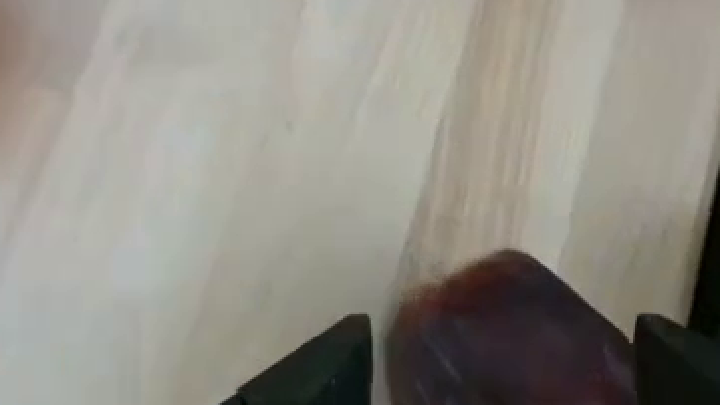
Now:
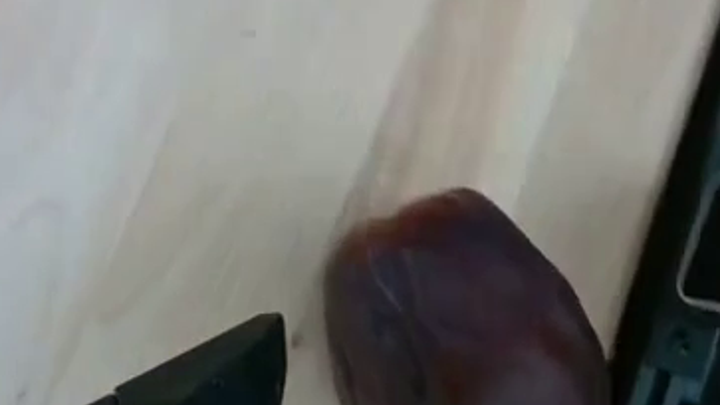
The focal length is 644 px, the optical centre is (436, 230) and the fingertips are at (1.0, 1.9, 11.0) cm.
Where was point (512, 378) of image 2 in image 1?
out of view
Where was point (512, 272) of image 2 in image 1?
[562, 331]
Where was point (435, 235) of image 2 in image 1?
[483, 301]
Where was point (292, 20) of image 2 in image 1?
[328, 109]
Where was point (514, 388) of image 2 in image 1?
out of view
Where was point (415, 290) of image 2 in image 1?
[470, 358]
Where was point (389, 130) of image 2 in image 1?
[431, 196]
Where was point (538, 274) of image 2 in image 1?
[588, 329]
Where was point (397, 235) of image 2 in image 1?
[447, 304]
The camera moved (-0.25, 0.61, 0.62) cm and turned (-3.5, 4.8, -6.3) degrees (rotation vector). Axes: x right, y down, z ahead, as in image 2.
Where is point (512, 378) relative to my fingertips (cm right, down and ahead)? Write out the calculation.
Same point in image 1: out of view, so can't triangulate
Estimated depth ≈ 13.5 cm
Right of the camera = (x - centre x) * depth / focal length = (512 - 436) * 13.5 / 644 = 1.6 cm
Down from the camera = (y - centre y) * depth / focal length = (378 - 230) * 13.5 / 644 = 3.1 cm
From the fingertips = (right, down, depth) - fingertips = (1.6, 3.1, 13.5) - (1.0, 1.9, 11.0) = (0.6, 1.2, 2.5) cm
Between the fingers? no
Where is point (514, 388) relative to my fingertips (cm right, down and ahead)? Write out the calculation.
Same point in image 1: out of view, so can't triangulate
Estimated depth ≈ 13.5 cm
Right of the camera = (x - centre x) * depth / focal length = (514 - 436) * 13.5 / 644 = 1.6 cm
Down from the camera = (y - centre y) * depth / focal length = (388 - 230) * 13.5 / 644 = 3.3 cm
From the fingertips = (right, down, depth) - fingertips = (1.6, 3.3, 13.5) - (1.0, 1.9, 11.0) = (0.6, 1.4, 2.5) cm
Between the fingers? no
